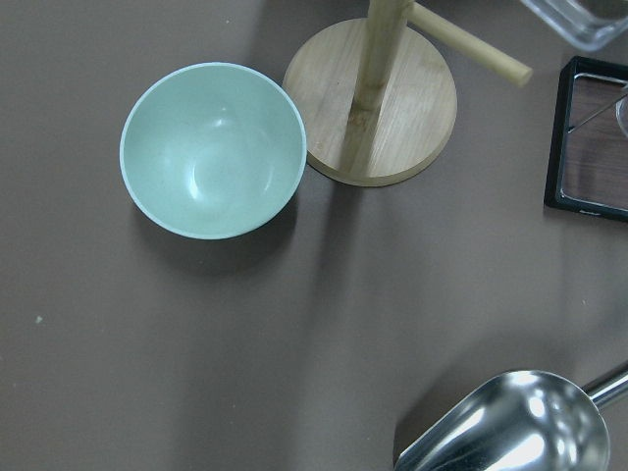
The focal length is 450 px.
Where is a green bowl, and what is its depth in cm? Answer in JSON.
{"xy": [211, 147], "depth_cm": 37.7}
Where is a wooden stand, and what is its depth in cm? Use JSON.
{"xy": [383, 107], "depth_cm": 38.4}
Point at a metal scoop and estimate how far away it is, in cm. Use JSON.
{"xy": [509, 421], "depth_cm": 32.3}
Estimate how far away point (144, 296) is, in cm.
36.6
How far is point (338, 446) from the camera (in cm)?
34.6
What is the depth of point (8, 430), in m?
0.346
